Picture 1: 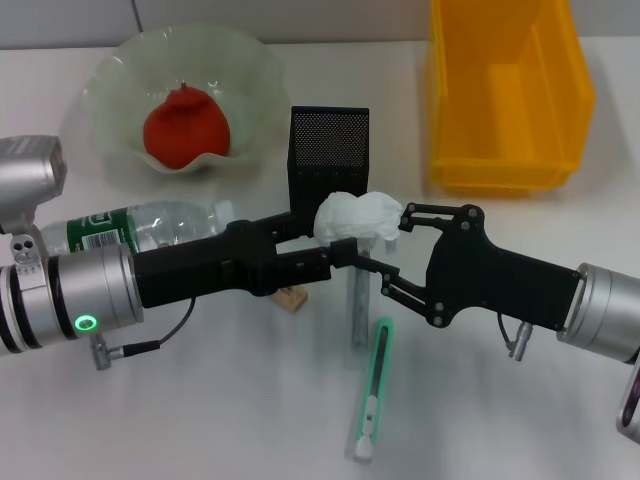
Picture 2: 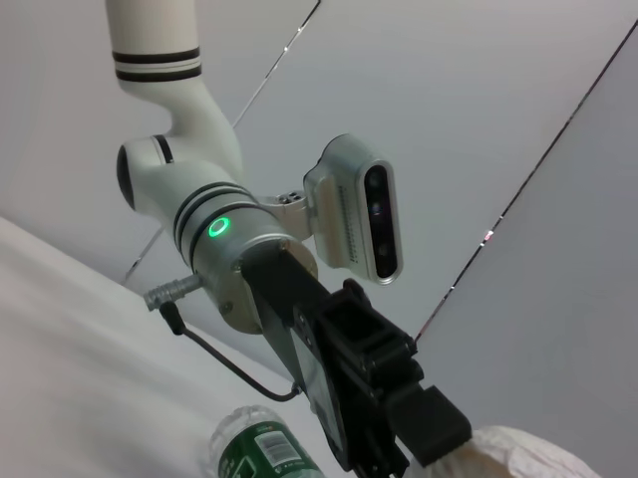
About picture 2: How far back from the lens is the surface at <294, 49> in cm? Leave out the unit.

79.2

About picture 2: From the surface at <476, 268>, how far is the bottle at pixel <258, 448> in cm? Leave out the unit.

56.9

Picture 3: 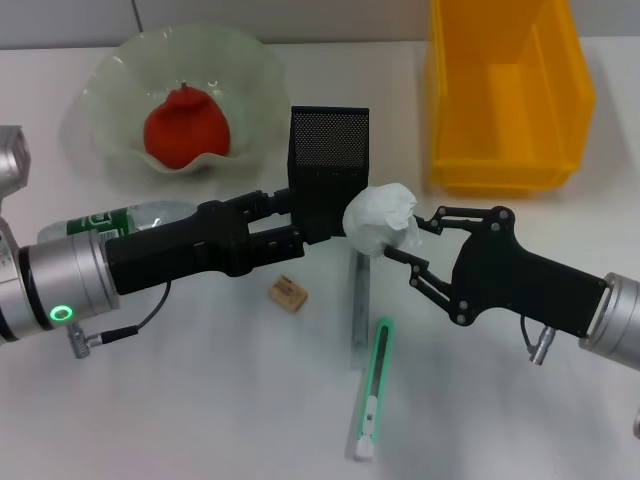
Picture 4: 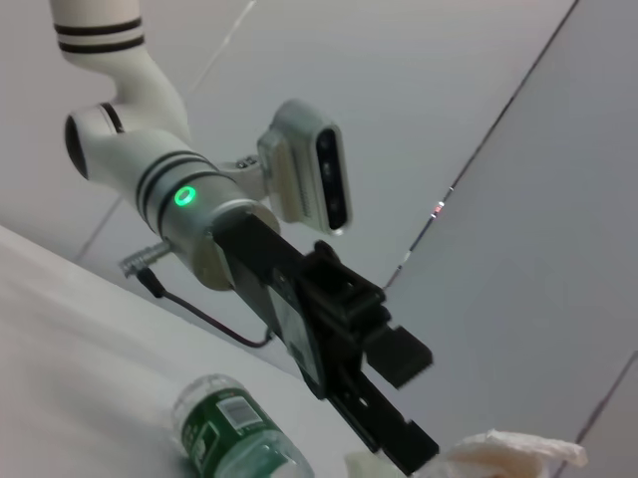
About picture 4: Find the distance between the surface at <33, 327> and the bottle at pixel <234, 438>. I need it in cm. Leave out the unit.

21.2

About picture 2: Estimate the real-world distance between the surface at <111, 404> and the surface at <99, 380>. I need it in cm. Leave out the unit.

3.1

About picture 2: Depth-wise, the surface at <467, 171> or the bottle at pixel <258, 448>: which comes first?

bottle at pixel <258, 448>

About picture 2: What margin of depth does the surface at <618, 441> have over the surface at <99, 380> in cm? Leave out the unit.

11.8

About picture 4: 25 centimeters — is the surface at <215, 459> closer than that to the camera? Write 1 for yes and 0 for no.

0

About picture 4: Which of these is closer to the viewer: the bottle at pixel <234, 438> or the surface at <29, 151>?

bottle at pixel <234, 438>

